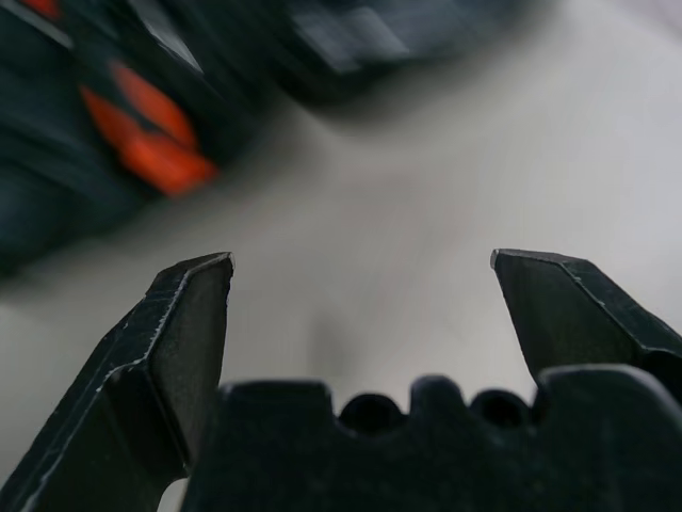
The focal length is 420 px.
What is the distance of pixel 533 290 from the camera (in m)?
0.086

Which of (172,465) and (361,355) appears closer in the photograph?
(172,465)

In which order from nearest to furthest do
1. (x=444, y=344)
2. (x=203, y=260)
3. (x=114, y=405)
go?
(x=114, y=405) < (x=203, y=260) < (x=444, y=344)

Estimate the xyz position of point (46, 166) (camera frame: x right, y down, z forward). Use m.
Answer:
(-0.097, -0.029, 0.139)

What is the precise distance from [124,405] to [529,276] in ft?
0.253

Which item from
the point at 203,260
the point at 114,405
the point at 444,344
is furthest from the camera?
the point at 444,344

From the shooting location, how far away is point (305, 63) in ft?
0.539

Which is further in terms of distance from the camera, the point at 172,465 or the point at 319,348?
the point at 319,348

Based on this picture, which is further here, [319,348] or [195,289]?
[319,348]

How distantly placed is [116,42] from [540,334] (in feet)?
0.533

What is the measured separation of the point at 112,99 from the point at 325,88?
0.260ft

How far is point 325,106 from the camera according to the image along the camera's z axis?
171mm

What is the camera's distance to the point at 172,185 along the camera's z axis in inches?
5.80

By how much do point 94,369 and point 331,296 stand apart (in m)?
0.094

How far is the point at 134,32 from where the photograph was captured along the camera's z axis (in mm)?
147

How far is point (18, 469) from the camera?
0.049m

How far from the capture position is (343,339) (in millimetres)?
141

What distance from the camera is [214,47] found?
5.94 inches

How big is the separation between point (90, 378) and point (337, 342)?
0.302ft

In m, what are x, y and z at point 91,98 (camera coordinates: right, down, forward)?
(-0.085, -0.054, 0.145)

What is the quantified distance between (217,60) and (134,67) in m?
0.029

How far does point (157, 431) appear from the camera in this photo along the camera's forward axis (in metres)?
0.060

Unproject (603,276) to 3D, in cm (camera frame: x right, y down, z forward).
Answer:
(4.6, 0.4, 7.2)
